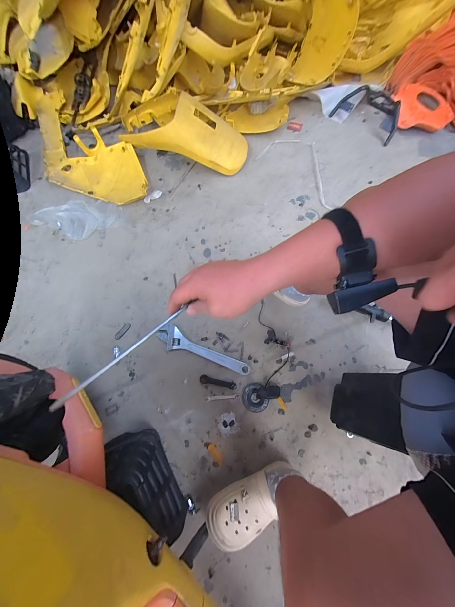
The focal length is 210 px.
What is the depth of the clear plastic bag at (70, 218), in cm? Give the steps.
Edge pixels: (37, 211), (115, 226)
True size across the view ~ 35.8 cm
Size in the image = sqrt((115 - 37)**2 + (226 - 211)**2) = 79 px
Distance from the camera = focal length * true size / size in the image = 210 * 35.8 / 79 = 95.2 cm
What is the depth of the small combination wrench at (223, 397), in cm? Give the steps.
Edge pixels: (205, 399), (238, 396)
True size across the view ~ 11.2 cm
Size in the image = sqrt((238 - 205)**2 + (399 - 396)**2) = 33 px
Distance from the camera = focal length * true size / size in the image = 210 * 11.2 / 33 = 71.3 cm
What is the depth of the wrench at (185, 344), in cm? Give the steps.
Edge pixels: (160, 328), (246, 375)
True size across the view ~ 34.5 cm
Size in the image = sqrt((246 - 160)**2 + (375 - 328)**2) = 98 px
Distance from the camera = focal length * true size / size in the image = 210 * 34.5 / 98 = 73.9 cm
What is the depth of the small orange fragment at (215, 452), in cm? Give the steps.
Edge pixels: (209, 443), (221, 464)
True size across the view ~ 7.6 cm
Size in the image = sqrt((221 - 209)**2 + (464 - 443)**2) = 24 px
Distance from the camera = focal length * true size / size in the image = 210 * 7.6 / 24 = 66.5 cm
